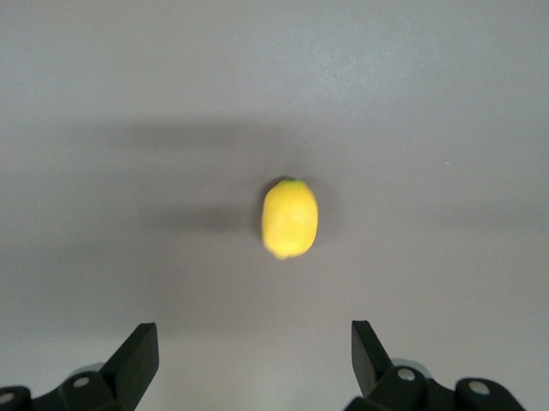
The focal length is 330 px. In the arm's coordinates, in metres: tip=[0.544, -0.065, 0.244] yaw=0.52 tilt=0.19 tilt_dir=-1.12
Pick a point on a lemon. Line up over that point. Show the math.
Lemon: at (290, 209)
Where the gripper would land: (267, 206)
Gap right in the picture: about 0.024 m
Gap up in the picture: about 0.000 m
Picture right, in the arm's axes = (cos(yaw), sin(yaw)) = (cos(0.52), sin(0.52)) = (0.868, 0.497)
Picture up, in the arm's axes = (-sin(yaw), cos(yaw)) = (-0.497, 0.868)
Move = gap right * picture right + gap up * picture up = 0.024 * (0.868, 0.497) + 0.000 * (-0.497, 0.868) = (0.021, 0.012) m
Target = tip + move = (0.544, -0.065) + (0.021, 0.012) = (0.565, -0.053) m
Distance to move = sqrt(0.021^2 + 0.012^2) = 0.024 m
Lined up before the move (within 0.02 m)? 0.024 >= 0.02, so no
